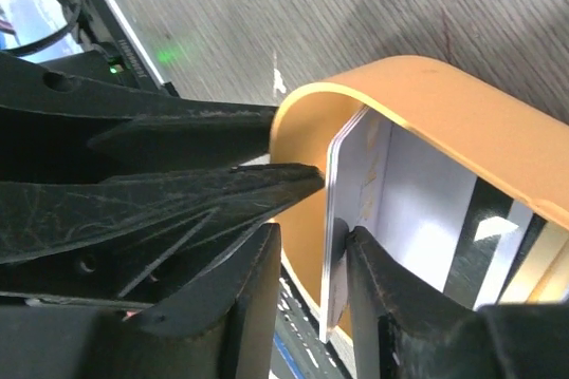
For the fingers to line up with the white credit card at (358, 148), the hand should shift 0.014 m to the right.
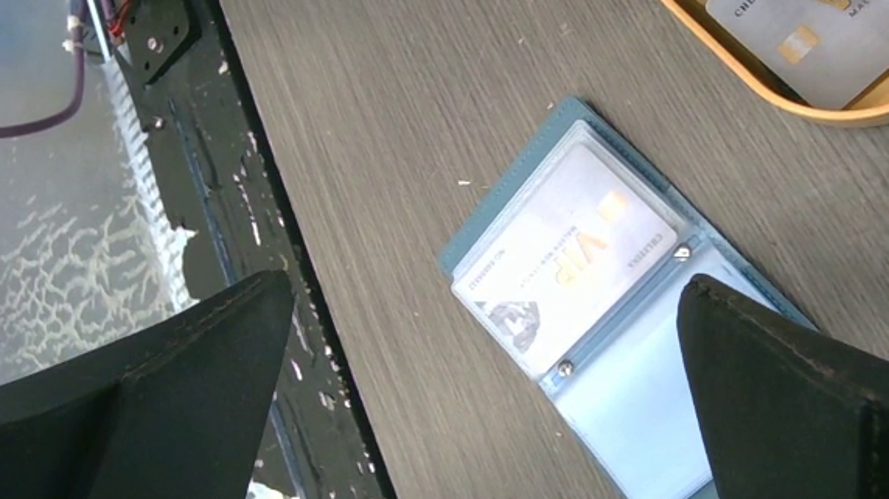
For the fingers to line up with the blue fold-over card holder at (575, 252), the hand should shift 0.037 m to the right.
